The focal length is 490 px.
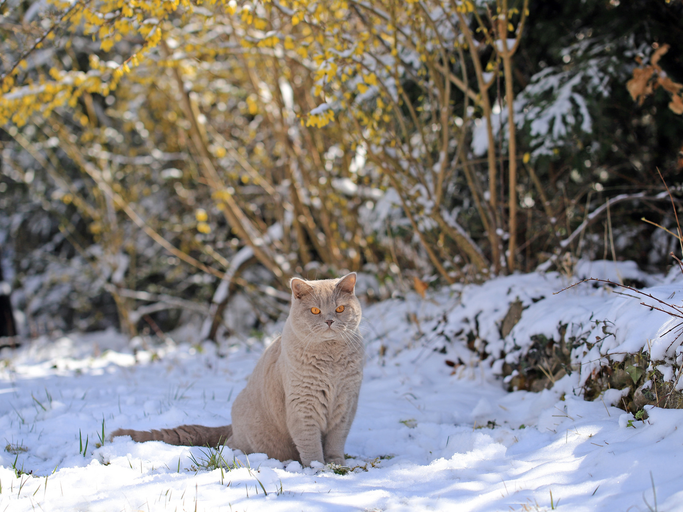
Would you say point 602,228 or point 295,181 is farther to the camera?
point 295,181

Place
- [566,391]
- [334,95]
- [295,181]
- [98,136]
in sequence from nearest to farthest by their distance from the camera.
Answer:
[566,391] → [334,95] → [295,181] → [98,136]

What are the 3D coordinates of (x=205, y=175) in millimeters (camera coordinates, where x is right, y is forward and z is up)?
(-1607, 5782, 956)

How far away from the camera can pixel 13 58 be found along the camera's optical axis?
6.67m

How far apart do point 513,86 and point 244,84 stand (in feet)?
10.7

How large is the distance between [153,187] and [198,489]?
23.2 feet

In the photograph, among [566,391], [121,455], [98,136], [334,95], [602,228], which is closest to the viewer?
[121,455]

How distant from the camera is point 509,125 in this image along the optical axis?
343 cm

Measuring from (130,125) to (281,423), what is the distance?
628 centimetres

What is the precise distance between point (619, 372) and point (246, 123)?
6.58m

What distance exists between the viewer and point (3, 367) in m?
4.68

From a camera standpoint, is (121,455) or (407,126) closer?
(121,455)

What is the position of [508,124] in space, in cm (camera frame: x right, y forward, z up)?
(118, 348, 93)

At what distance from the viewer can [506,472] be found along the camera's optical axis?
2073 millimetres

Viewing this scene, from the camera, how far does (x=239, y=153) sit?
6.45 meters

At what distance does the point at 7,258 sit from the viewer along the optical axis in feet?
28.7

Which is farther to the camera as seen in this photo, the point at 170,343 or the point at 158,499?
the point at 170,343

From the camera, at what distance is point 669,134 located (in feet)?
13.3

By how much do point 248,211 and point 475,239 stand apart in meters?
2.83

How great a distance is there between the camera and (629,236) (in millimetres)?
4495

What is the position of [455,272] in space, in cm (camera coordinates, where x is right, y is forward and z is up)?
(105, 453, -15)

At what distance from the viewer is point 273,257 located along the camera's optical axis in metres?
5.74

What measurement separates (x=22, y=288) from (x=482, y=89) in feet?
29.1
